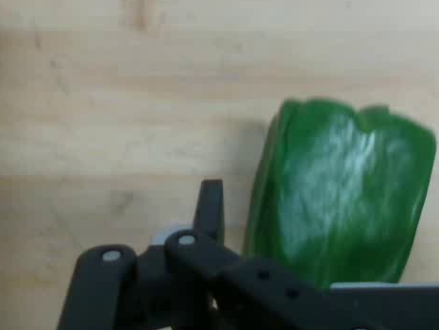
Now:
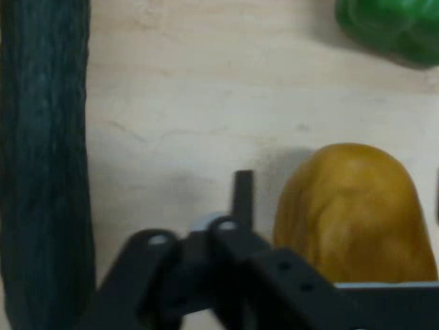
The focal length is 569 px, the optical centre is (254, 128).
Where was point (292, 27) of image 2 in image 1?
hidden
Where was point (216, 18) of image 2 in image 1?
hidden
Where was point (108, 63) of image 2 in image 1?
[6, 326]
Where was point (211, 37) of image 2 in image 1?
hidden
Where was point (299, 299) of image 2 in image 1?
on the gripper
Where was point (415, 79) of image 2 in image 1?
hidden
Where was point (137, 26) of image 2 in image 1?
[36, 280]
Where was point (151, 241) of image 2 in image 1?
on the gripper
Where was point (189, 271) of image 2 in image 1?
moved
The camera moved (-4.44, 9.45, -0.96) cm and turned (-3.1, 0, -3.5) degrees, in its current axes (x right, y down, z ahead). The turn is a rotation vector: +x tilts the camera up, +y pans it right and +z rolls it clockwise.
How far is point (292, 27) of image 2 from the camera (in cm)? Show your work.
In image 1: hidden, so can't triangulate
Estimated depth: about 26.7 cm
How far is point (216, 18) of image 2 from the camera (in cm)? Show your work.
In image 1: hidden, so can't triangulate
Estimated depth: about 26.7 cm
